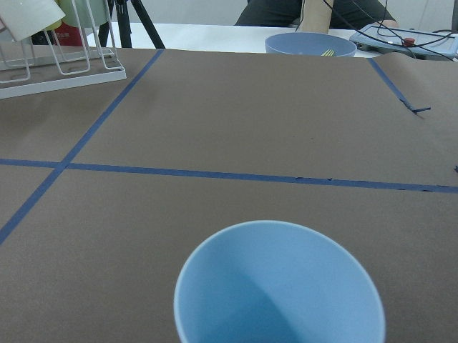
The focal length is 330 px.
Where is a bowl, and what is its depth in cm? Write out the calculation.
Location: (291, 43)
Endpoints: (265, 42), (355, 45)
Size in the image = √((355 − 265)² + (45 − 42)²) = 90 px
True size ≈ 19.7 cm
Distance from the camera = focal length × true size / size in the image = 330 × 19.7 / 90 = 72.2 cm
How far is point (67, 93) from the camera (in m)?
0.48
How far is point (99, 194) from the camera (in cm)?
30.6
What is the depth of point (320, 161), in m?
0.35
